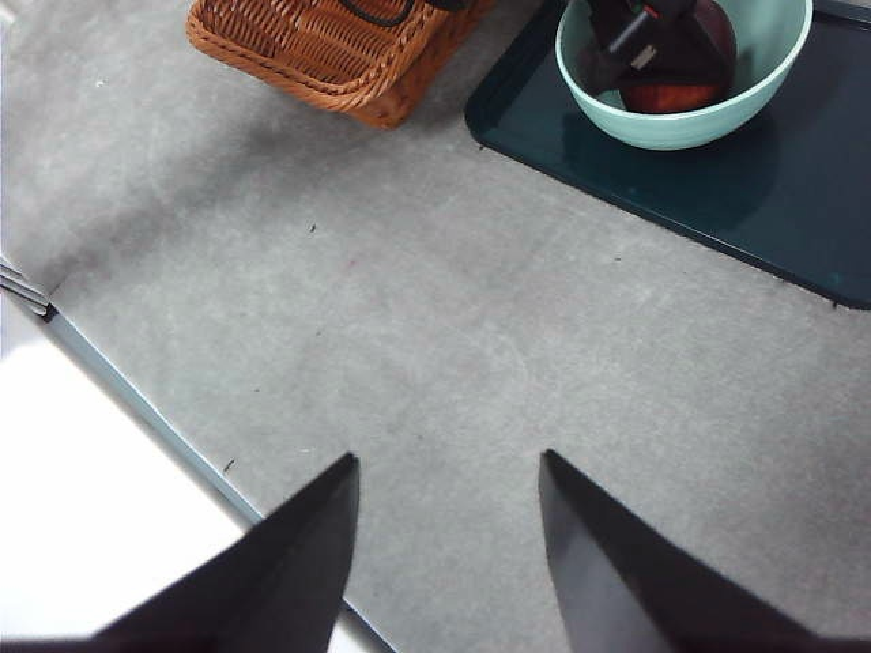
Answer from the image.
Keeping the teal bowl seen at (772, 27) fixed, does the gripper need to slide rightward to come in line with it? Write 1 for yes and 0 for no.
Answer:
1
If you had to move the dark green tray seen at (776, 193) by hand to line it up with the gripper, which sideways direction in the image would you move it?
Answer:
left
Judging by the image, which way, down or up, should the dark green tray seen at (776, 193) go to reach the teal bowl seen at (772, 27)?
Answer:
up
